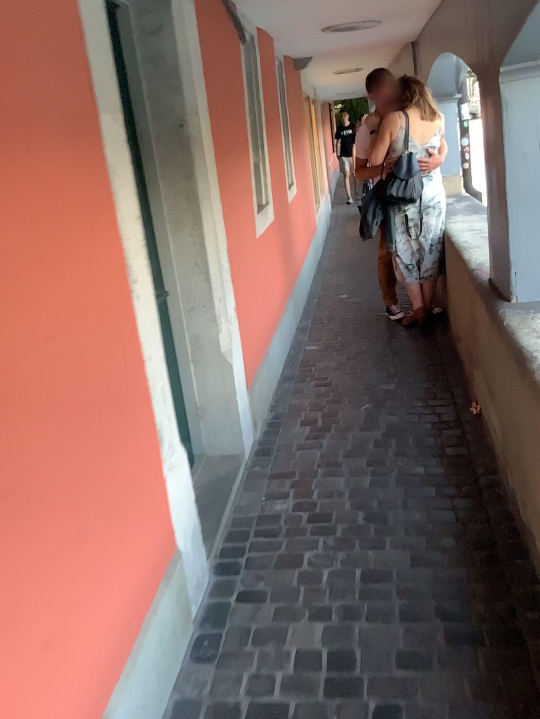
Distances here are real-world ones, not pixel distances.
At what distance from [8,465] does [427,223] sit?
13.1 ft

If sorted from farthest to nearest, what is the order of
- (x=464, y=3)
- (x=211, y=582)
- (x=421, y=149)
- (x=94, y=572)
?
1. (x=421, y=149)
2. (x=464, y=3)
3. (x=211, y=582)
4. (x=94, y=572)

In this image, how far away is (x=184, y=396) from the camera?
10.0ft

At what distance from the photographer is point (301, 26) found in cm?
434

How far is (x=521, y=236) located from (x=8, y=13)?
80.5 inches

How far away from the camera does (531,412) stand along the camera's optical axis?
6.56 feet

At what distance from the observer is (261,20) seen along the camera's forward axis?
392cm

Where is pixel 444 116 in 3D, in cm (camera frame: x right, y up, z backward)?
(115, 161, -466)

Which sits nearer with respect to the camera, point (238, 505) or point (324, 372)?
point (238, 505)

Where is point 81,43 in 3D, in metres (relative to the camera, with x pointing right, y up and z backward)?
(-0.42, 0.71, -1.58)

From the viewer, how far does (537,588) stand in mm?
2043

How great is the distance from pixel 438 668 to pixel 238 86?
9.06 ft

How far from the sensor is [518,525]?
7.42 ft

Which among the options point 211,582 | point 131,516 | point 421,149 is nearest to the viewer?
point 131,516

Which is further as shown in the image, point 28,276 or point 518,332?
point 518,332

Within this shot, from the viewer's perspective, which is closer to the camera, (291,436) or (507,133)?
(507,133)

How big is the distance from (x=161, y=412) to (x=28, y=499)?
31.4 inches

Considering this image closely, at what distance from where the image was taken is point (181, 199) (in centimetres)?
285

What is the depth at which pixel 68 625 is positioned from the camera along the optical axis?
4.49 feet

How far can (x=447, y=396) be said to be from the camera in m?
3.61

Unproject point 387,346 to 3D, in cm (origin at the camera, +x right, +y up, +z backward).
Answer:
(74, 8, -446)

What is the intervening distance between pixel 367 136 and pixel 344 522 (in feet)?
9.79

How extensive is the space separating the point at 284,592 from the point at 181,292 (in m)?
1.31
